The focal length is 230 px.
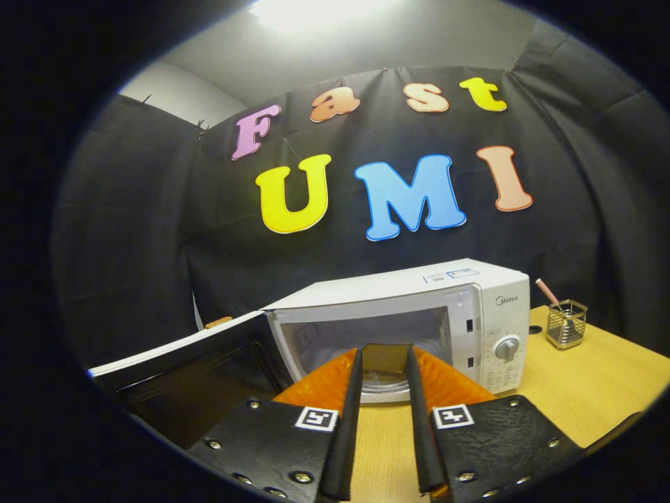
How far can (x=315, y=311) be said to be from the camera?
313 millimetres

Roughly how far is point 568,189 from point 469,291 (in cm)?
75.5

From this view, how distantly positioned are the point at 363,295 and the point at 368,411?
0.25m

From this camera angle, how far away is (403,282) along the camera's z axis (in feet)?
1.20

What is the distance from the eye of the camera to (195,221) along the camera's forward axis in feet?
3.12

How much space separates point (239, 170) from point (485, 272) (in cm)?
101.1

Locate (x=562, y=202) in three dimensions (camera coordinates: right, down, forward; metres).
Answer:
(0.775, -0.218, 0.485)

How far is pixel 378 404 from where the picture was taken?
324mm

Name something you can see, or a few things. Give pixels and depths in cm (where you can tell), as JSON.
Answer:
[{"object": "wooden table", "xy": [595, 384]}, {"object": "wire mesh holder", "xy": [565, 325]}, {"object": "round dial", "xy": [507, 347], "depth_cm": 21.5}, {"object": "glass turntable", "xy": [386, 385]}, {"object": "white microwave", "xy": [414, 290], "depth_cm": 29.2}]

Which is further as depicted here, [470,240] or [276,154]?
[276,154]

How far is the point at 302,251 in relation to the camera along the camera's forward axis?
2.621 feet

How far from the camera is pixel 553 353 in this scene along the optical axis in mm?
265

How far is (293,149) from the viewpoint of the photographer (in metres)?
0.84

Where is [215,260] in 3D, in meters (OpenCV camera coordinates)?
(-0.530, 0.036, 0.906)

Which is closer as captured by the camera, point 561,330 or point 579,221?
point 561,330

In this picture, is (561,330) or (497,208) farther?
(497,208)

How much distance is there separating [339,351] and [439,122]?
93.7 centimetres

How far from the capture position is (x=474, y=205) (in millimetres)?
632
